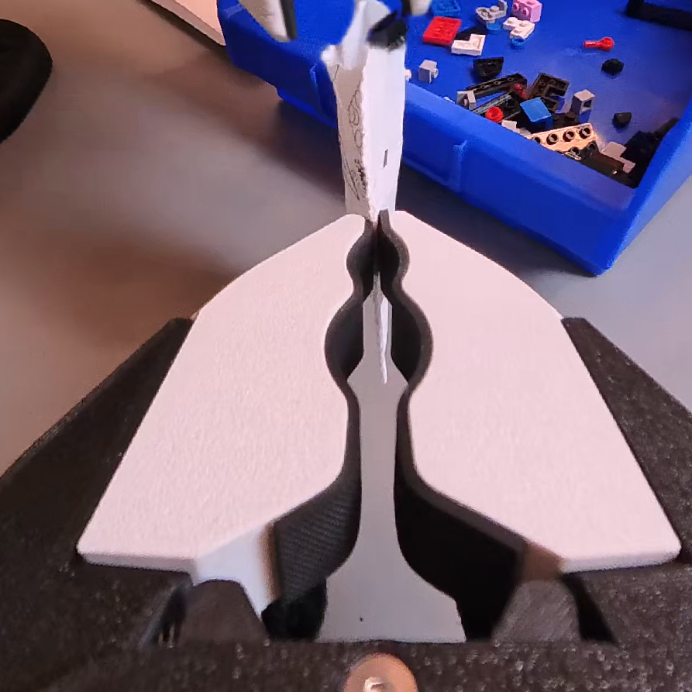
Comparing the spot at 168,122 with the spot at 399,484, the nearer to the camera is the spot at 399,484.
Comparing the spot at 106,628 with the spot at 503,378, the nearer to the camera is the spot at 106,628.
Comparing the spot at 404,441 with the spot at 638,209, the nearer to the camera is the spot at 404,441.
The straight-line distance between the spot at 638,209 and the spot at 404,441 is 5 in.
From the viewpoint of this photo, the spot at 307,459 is 3 in away.
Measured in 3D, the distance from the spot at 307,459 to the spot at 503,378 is 1 in.
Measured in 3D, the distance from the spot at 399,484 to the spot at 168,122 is 11 in.
